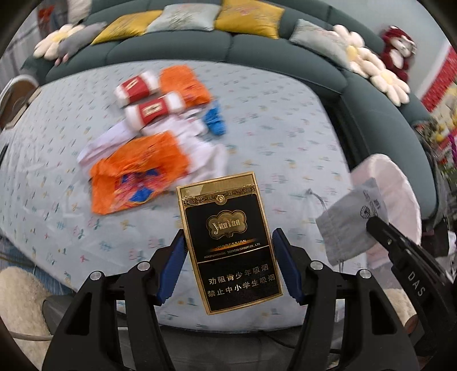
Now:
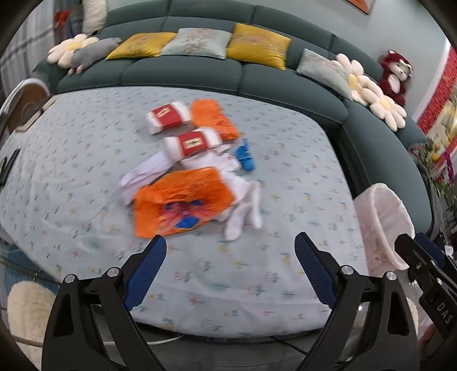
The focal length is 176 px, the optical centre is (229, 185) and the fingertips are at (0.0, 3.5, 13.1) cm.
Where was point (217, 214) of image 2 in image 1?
[170, 183]
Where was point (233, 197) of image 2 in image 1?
[190, 163]
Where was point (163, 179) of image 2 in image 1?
[119, 150]
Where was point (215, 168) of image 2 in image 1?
[170, 133]
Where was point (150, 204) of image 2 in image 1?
[105, 177]
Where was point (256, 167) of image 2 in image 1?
[228, 130]
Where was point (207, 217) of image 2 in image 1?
[160, 188]
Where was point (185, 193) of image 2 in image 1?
[139, 162]
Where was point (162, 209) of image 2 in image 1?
[118, 182]
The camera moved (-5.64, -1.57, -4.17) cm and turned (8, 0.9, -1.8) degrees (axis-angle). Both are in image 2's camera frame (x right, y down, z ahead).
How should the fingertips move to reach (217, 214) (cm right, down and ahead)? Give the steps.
Same point in image 1: (170, 183)
Lens distortion: small
Without the rotation = (170, 183) rotated by (-8, -0.9, 1.8) degrees = (166, 206)
Disparity in x = 166 - 217 = -51 px
Pixels from centre = 166 - 229 = -63 px
Depth = (focal length * move right - pixels from centre * move ahead) / disparity = (176 * (-5.64) - (-63) * (-4.17)) / (-51) = (-992.64 - 262.71) / (-51) = -1255.35 / (-51) = 24.6 cm
Right of the camera = (x - centre x) * depth / focal length = (217 - 229) * 24.6 / 176 = -1.7 cm
Down from the camera = (y - centre y) * depth / focal length = (214 - 185) * 24.6 / 176 = 4.1 cm
From the fingertips = (right, down, depth) - fingertips = (-1.7, 4.1, 24.6) - (0.0, 3.5, 13.1) = (-1.7, 0.6, 11.5) cm
Between the fingers? no
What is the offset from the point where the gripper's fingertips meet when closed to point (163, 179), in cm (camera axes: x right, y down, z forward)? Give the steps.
Same point in image 1: (119, 150)
Lens distortion: too large to triangulate
Depth by eye ~ 25.1 cm
Right of the camera ~ -9.8 cm
Down from the camera ~ -0.8 cm
From the fingertips = (right, down, depth) - fingertips = (-9.8, -0.8, 25.1) - (0.0, 3.5, 13.1) = (-9.8, -4.3, 12.0) cm
Between the fingers? no
